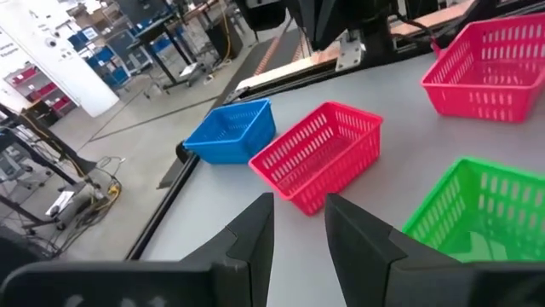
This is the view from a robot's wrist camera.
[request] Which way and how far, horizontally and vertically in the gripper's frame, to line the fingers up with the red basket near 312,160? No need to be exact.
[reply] You'd move 4 centimeters to the right and 9 centimeters down.
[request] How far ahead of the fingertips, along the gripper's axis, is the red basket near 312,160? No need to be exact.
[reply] The red basket near 312,160 is 28 centimeters ahead.
